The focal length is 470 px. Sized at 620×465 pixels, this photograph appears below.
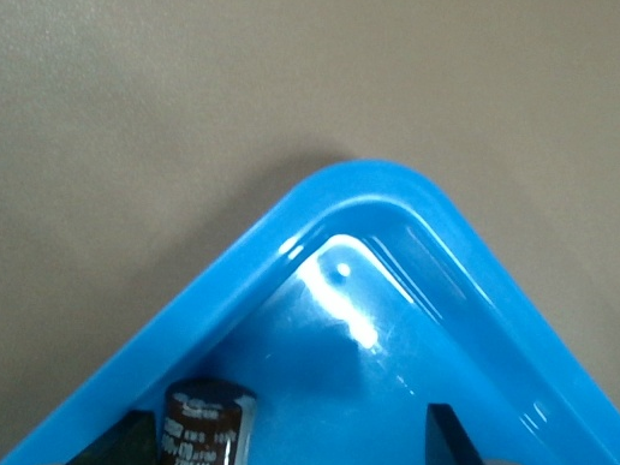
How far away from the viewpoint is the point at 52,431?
0.126m

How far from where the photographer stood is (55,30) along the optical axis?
0.501 feet

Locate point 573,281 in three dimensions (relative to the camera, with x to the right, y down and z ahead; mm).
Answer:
(116, 22, 201)

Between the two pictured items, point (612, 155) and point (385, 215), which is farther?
point (612, 155)

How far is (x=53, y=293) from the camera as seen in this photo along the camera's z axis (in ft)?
0.506

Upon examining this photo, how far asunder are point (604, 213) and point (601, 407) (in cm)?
8.6

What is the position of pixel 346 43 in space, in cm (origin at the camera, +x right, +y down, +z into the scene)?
(1.4, -7.0, 17.5)

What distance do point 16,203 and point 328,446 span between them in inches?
5.46

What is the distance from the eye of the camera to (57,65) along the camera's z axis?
0.502ft

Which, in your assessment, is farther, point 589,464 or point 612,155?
point 612,155

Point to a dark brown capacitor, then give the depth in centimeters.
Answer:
[201,458], 13.6 centimeters

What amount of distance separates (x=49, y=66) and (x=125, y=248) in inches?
2.47

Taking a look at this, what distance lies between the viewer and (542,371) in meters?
0.161

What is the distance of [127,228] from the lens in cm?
15.9

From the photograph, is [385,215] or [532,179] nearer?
[385,215]

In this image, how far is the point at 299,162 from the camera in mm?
172

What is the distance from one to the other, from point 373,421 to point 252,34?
0.495 ft

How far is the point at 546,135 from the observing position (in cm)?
19.6
